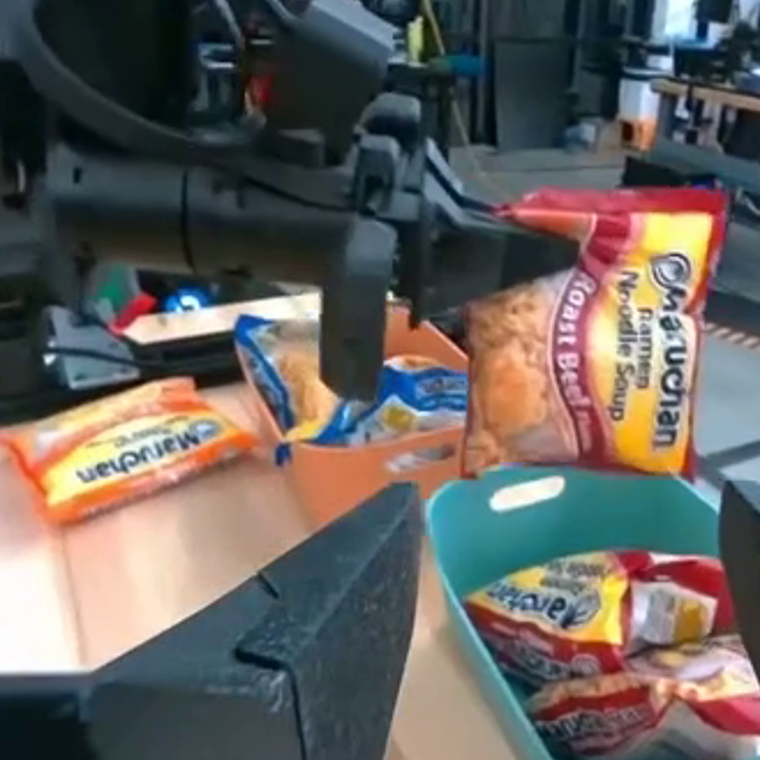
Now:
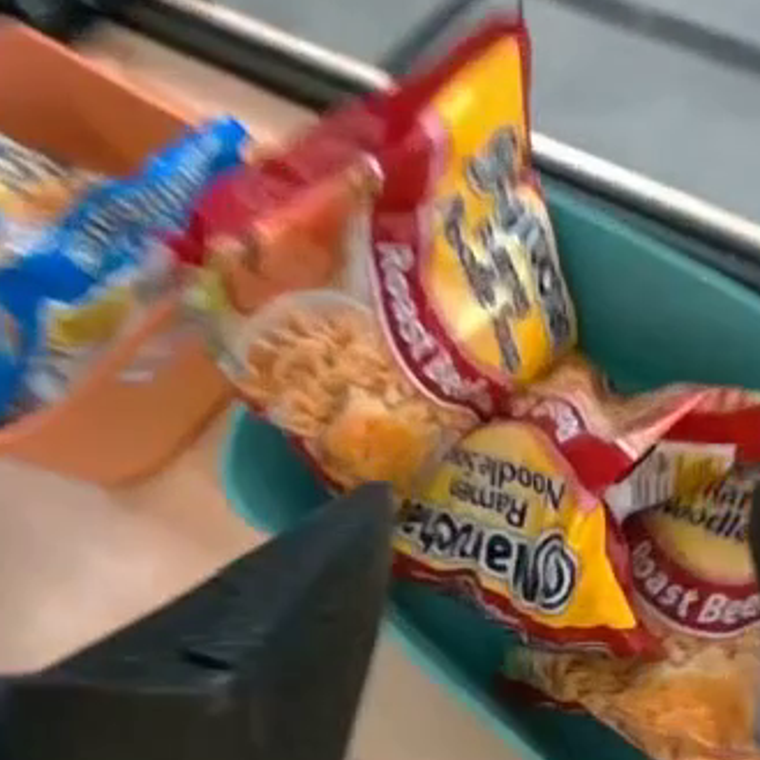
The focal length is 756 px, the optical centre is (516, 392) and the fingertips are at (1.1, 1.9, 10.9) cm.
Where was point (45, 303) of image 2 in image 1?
[393, 397]
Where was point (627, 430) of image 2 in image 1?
[658, 553]
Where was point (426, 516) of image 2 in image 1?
[517, 593]
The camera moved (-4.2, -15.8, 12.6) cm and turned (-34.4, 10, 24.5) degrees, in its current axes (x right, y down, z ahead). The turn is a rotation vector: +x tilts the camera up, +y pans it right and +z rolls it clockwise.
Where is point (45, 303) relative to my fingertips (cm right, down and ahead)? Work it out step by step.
Same point in image 1: (393, 397)
Lens distortion: small
Corrected for the turn = (393, 397) rotated by (34.4, -10, -24.5) degrees = (121, -11)
Parallax in y = -11 - 303 = -314 px
Pixels from centre = -11 - 392 = -403 px
Depth = (focal length * move down - pixels from centre * move ahead) / parallax = (756 * (-15.8) - (-403) * 12.6) / (-314) = (-11944.8 - (-5077.8)) / (-314) = -6867 / (-314) = 21.9 cm
Right of the camera: about -13.8 cm
Down from the camera: about -2.6 cm
Offset = (right, down, depth) - fingertips = (-13.8, -2.6, 21.9) - (1.1, 1.9, 10.9) = (-14.9, -4.5, 11.0) cm
Between the fingers? no
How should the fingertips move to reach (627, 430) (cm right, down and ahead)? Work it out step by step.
Same point in image 1: (658, 553)
Lens distortion: small
Corrected for the turn = (658, 553) rotated by (34.4, -10, -24.5) degrees = (484, 45)
Parallax in y = 45 - 430 = -385 px
Pixels from centre = 45 - 392 = -347 px
Depth = (focal length * move down - pixels from centre * move ahead) / parallax = (756 * (-15.8) - (-347) * 12.6) / (-385) = (-11944.8 - (-4372.2)) / (-385) = -7572.6 / (-385) = 19.7 cm
Right of the camera = (x - centre x) * depth / focal length = (627 - 516) * 19.7 / 756 = 2.9 cm
Down from the camera = (y - centre y) * depth / focal length = (430 - 392) * 19.7 / 756 = 1.0 cm
Offset = (right, down, depth) - fingertips = (2.9, 1.0, 19.7) - (1.1, 1.9, 10.9) = (1.8, -0.9, 8.8) cm
Between the fingers? no
